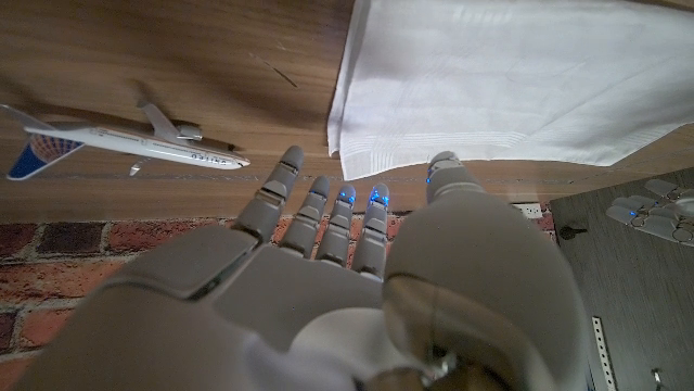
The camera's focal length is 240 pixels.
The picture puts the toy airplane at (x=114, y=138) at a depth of 17 cm.
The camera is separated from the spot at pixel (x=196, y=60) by 14 cm.
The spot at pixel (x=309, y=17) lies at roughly 12 cm from the camera.
